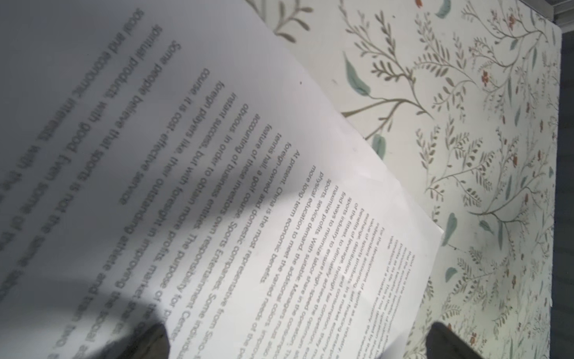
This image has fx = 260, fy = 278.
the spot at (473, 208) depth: 24.9 centimetres
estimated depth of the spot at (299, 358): 13.4 centimetres
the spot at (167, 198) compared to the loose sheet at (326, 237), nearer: the spot at (167, 198)
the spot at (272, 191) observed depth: 12.2 centimetres
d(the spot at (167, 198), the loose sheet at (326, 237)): 8.3 centimetres
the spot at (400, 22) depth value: 17.2 centimetres
